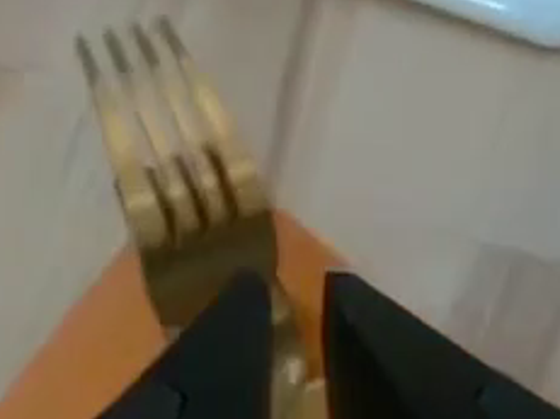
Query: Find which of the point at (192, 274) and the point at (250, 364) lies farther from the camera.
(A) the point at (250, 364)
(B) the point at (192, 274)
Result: (B)
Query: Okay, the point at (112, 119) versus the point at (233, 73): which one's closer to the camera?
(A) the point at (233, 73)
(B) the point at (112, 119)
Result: (B)
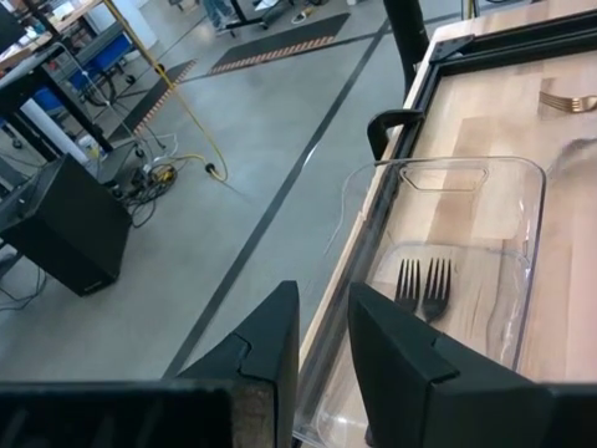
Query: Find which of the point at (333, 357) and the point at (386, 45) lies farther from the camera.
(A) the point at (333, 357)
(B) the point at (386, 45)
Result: (B)
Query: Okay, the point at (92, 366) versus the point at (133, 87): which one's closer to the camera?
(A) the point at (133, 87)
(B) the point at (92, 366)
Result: (B)
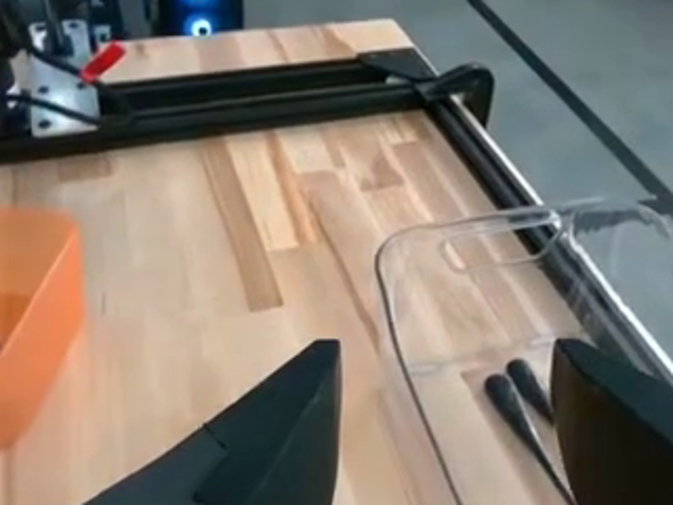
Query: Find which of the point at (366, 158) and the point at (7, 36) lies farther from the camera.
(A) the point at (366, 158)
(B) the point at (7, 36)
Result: (A)
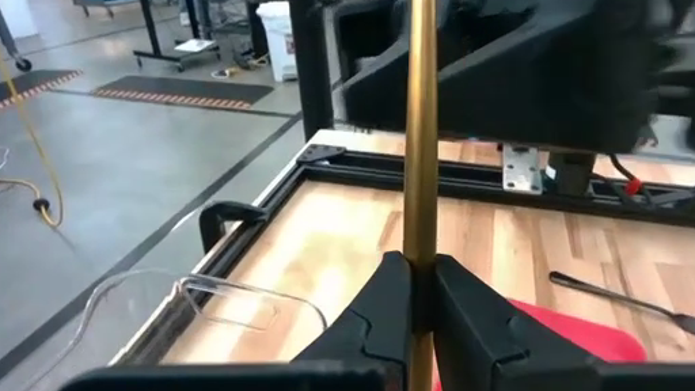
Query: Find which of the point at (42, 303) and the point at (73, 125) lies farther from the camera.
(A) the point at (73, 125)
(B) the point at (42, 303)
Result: (A)
